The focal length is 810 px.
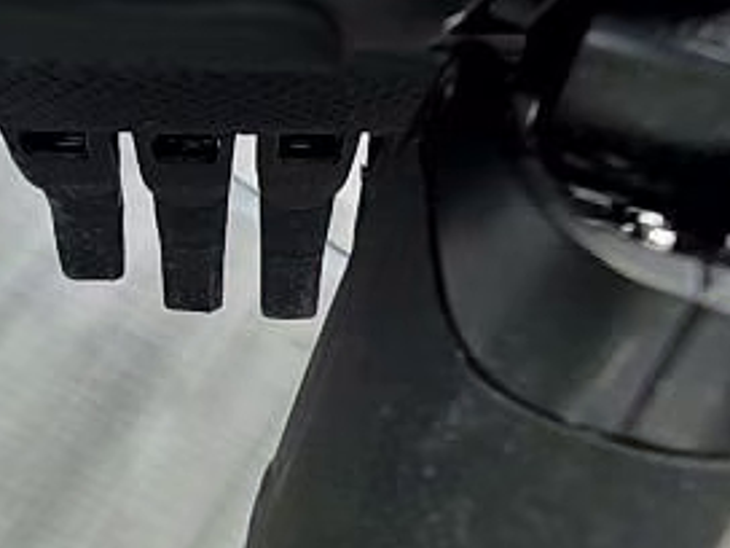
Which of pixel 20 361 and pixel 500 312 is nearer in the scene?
pixel 500 312

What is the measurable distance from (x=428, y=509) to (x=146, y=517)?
0.561 meters

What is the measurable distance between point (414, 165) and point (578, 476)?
2.5 centimetres

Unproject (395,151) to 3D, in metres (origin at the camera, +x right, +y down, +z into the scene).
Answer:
(0.002, -0.009, 0.063)

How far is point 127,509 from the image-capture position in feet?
1.885

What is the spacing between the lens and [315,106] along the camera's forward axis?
83 millimetres

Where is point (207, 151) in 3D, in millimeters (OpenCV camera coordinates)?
(-23, -19, 122)

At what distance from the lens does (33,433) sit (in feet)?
1.850

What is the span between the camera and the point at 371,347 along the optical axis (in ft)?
0.212

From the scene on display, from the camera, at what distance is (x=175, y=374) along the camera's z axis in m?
0.614

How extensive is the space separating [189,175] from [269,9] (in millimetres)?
77

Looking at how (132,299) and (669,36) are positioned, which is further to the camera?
(132,299)

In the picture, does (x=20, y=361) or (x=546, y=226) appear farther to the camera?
(x=20, y=361)

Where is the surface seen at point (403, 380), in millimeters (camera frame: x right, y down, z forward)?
(3, 8, 63)

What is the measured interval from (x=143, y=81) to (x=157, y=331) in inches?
22.00

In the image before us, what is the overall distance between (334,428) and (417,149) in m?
0.025

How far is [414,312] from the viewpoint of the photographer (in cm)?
6.1

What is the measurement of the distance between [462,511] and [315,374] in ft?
0.061

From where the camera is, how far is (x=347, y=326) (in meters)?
0.068

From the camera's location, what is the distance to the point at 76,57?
0.192ft

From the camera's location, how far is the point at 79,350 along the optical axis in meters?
0.591
